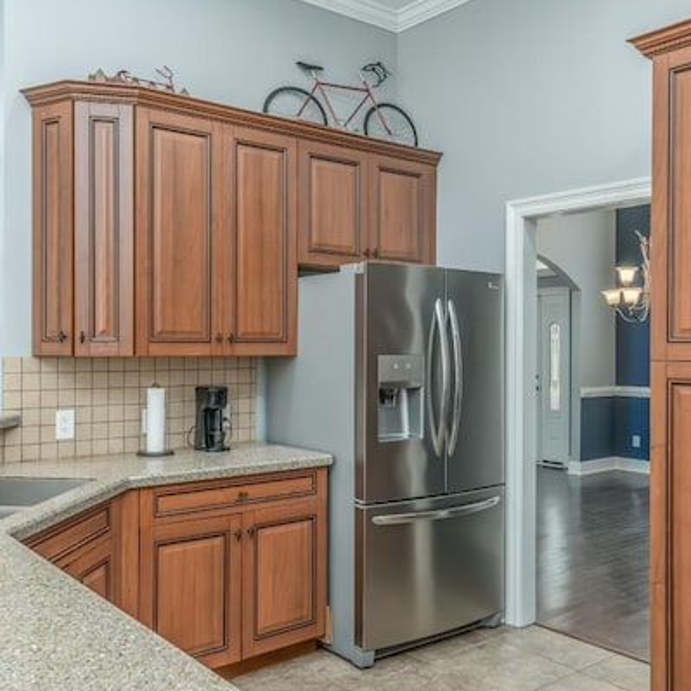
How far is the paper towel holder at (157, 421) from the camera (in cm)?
339.1
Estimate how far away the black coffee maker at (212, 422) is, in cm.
343.9
